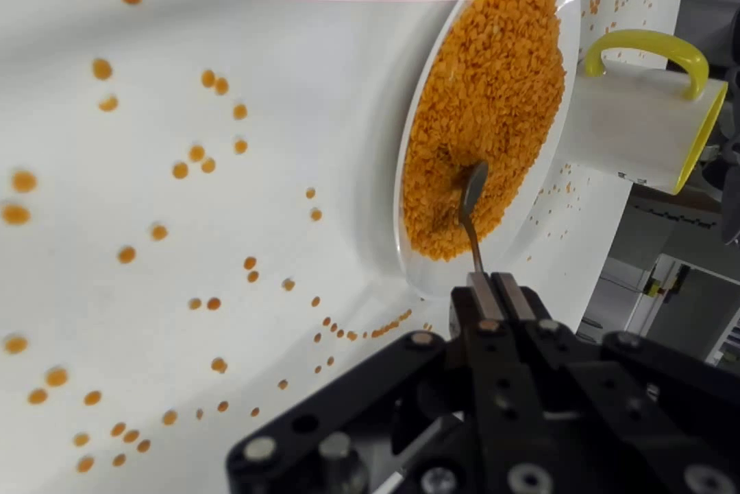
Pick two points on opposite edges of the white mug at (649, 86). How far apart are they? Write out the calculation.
Real span ≈ 9.8 cm
Edge pixels: (622, 177), (665, 34)
Span in pixels = √((665 - 622)² + (177 - 34)²) = 149 px
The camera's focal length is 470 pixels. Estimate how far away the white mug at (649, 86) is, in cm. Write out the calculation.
Distance from the camera = focal length · real span / span in pixels = 470 · 9.8 / 149 = 30.9 cm
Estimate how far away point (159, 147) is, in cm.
12.4
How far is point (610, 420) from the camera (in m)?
0.085
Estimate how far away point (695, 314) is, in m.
2.355
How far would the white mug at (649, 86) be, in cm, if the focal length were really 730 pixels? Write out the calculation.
Distance from the camera = focal length · real span / span in pixels = 730 · 9.8 / 149 = 48.0 cm
